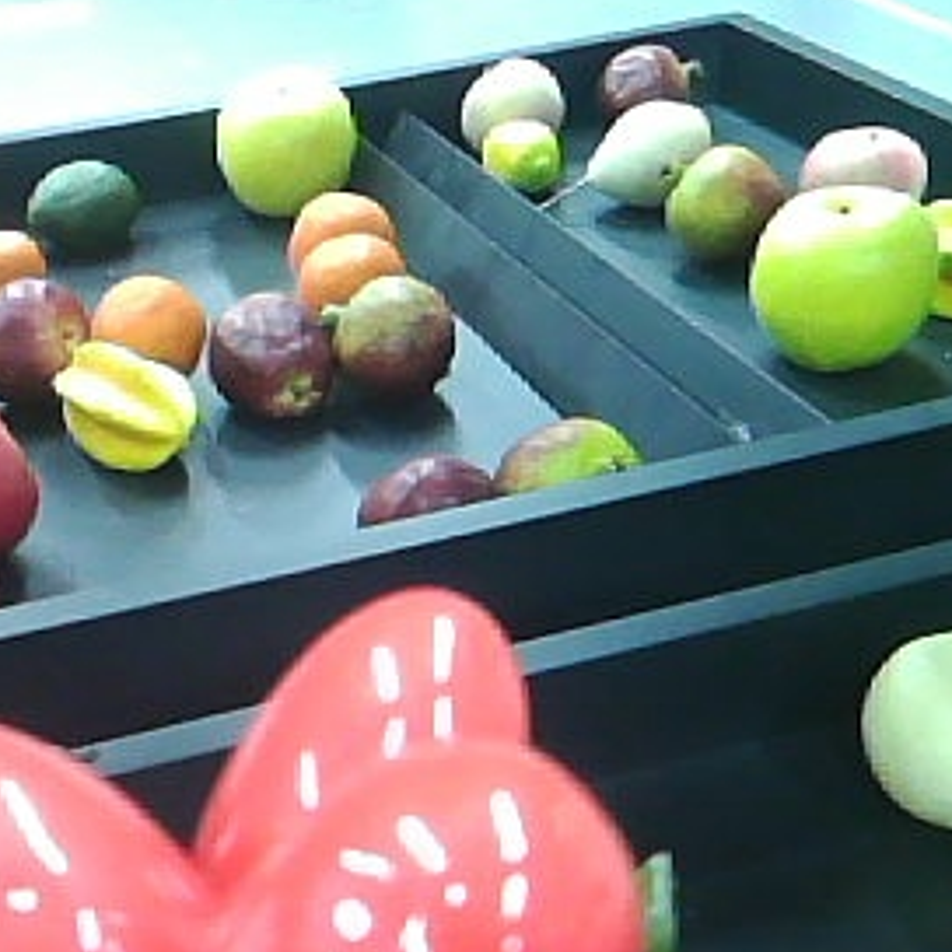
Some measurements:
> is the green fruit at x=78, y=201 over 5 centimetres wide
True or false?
true
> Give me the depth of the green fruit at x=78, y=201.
Approximately 132.5 centimetres.
